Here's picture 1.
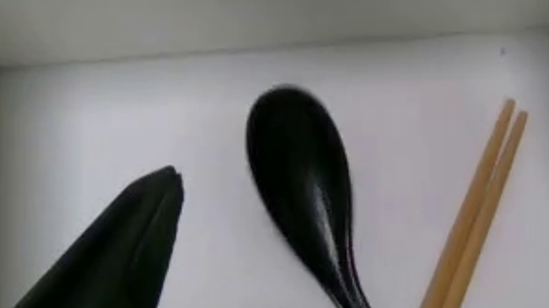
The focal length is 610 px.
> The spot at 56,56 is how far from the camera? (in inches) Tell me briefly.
10.9 inches.
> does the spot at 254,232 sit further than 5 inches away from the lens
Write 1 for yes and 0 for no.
1
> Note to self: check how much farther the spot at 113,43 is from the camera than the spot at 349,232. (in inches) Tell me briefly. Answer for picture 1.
Something like 1.5 inches.
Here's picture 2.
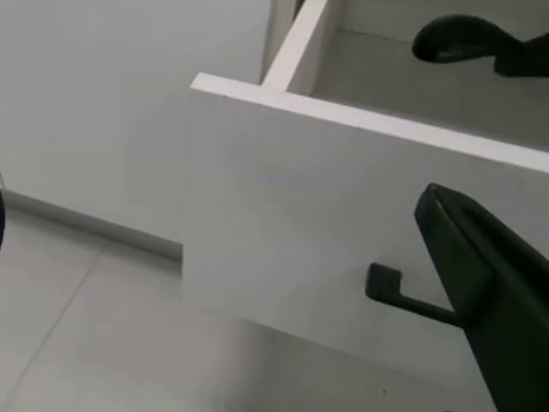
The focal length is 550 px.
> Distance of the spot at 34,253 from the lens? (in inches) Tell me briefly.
33.2 inches from the camera.
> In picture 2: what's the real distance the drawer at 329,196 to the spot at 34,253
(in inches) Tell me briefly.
Just about 26.1 inches.
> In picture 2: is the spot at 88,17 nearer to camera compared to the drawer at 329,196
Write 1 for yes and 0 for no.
0
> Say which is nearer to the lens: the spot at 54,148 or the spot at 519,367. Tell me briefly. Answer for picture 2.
the spot at 519,367
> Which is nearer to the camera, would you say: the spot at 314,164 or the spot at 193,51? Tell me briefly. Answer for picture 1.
The spot at 314,164 is closer to the camera.
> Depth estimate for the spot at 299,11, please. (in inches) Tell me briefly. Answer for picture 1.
10.1 inches.
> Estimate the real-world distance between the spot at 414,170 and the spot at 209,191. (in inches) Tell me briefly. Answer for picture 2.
5.0 inches
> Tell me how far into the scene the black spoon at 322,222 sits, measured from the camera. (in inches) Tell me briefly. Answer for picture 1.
Looks like 9.0 inches.
